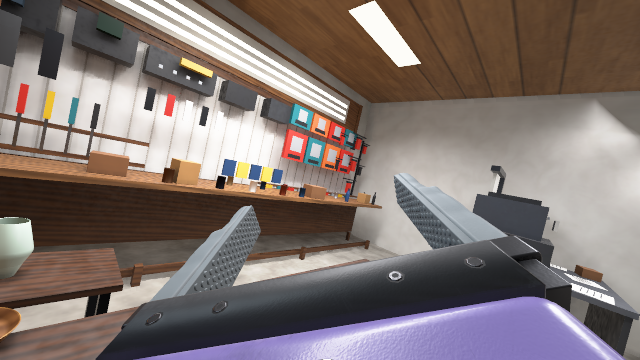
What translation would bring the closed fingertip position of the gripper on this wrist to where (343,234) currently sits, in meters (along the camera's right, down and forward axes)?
(0.558, 1.284, 5.459)

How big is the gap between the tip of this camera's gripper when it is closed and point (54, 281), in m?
1.381

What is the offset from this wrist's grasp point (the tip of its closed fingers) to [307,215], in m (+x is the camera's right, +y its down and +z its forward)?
(-0.228, 0.618, 4.049)

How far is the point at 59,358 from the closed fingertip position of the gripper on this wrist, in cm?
78.4

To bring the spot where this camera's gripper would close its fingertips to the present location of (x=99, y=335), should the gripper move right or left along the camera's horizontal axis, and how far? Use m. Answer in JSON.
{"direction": "left", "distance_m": 0.575}

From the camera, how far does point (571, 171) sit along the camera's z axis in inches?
134.85

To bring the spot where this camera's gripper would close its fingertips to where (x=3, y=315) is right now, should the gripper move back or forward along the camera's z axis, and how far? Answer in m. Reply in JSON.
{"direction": "forward", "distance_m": 0.395}

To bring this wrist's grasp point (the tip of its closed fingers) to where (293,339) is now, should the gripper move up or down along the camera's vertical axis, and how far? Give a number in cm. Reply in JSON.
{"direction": "down", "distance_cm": 1.6}

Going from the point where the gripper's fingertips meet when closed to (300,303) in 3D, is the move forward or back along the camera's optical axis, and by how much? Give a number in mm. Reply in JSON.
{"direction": "back", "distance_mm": 122}

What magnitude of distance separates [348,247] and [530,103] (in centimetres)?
388.4

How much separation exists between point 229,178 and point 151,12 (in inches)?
77.62

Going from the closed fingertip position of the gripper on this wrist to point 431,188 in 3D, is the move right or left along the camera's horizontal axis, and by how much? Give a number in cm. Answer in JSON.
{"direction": "right", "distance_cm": 6.1}

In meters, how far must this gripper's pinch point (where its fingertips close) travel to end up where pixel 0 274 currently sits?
1.446

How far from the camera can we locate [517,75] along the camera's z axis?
3378 mm

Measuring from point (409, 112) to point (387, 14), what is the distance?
2757 millimetres

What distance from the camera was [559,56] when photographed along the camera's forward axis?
9.226 ft

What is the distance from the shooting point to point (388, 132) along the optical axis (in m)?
5.499

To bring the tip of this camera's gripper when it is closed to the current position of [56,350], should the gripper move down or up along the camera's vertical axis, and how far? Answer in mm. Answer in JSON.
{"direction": "down", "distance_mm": 376}

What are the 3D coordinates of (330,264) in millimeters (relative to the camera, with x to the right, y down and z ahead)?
(159, 1277, 3565)

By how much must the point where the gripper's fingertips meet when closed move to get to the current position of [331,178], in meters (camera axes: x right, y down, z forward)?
(0.246, -0.052, 4.942)
